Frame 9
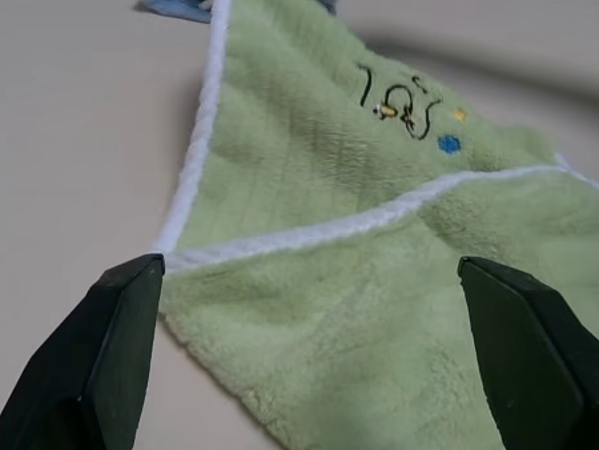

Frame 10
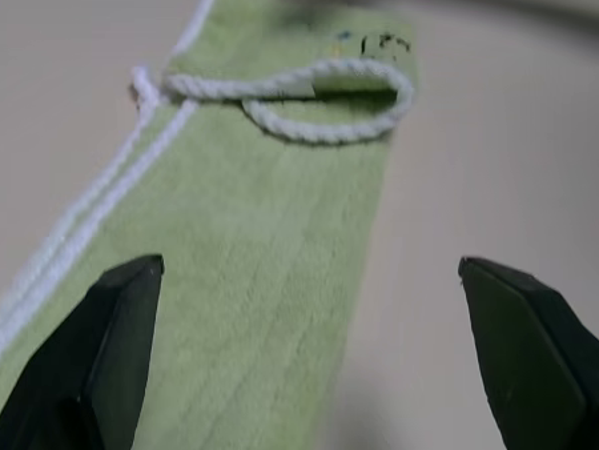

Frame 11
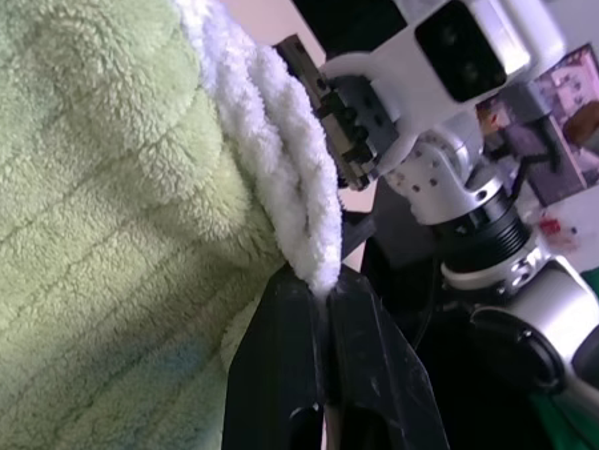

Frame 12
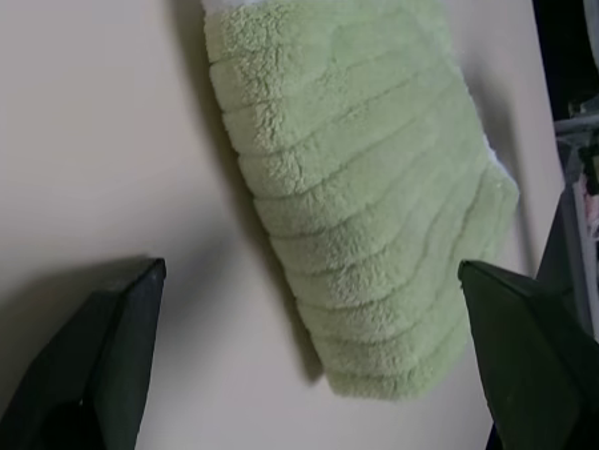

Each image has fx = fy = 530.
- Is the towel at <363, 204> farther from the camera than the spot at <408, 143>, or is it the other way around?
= spot at <408, 143>
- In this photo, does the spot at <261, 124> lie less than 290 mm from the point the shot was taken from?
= yes
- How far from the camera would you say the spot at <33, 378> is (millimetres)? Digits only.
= 78
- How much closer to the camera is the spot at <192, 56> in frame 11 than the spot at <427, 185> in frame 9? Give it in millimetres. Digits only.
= 92
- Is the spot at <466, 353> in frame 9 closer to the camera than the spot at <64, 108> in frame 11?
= no
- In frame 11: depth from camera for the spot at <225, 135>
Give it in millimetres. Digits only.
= 172
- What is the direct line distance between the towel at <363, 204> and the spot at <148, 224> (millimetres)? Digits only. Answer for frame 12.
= 63
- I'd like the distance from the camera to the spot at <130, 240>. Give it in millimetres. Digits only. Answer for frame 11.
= 170
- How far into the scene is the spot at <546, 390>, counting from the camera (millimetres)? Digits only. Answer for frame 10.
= 85
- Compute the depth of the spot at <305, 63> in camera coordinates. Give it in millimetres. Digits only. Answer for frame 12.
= 146
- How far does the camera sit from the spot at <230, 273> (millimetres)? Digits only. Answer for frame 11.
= 180
